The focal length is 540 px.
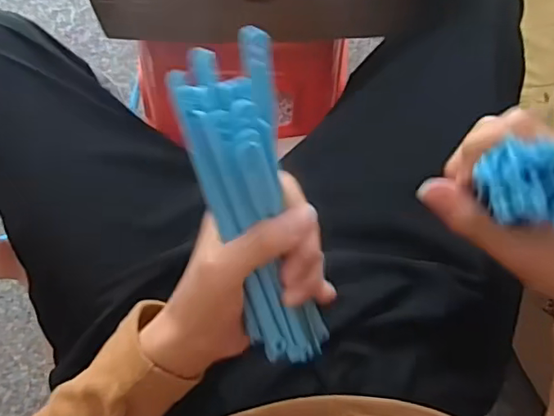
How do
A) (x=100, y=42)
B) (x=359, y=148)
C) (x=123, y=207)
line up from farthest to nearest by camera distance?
(x=100, y=42) → (x=359, y=148) → (x=123, y=207)

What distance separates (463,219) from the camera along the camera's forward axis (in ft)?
0.858

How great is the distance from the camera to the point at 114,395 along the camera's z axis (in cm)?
28.8

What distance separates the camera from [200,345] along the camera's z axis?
28.5 cm

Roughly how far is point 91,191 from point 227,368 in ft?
0.562

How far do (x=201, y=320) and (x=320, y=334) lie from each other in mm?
83

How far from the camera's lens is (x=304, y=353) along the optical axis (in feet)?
0.980

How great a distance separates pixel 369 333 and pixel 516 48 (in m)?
0.293

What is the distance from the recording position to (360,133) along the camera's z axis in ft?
1.485

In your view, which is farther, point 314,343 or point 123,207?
point 123,207

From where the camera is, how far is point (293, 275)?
0.905 feet

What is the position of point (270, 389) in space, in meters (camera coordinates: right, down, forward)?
(-0.004, 0.119, 0.356)

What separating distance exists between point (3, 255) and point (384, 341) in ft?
1.030

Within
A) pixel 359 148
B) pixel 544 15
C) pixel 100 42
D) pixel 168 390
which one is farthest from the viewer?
pixel 100 42

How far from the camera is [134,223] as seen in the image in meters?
0.408

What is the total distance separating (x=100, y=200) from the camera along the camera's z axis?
41.2 cm

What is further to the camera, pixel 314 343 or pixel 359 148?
pixel 359 148

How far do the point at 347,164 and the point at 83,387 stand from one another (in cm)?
26.4

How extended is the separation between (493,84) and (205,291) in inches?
12.19

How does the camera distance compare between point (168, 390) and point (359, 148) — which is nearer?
point (168, 390)

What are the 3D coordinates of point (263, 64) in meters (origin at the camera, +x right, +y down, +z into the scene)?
(-0.007, -0.067, 0.253)

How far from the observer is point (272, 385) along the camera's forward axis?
0.357m

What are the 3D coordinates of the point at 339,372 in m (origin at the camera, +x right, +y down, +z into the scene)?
(0.040, 0.106, 0.354)
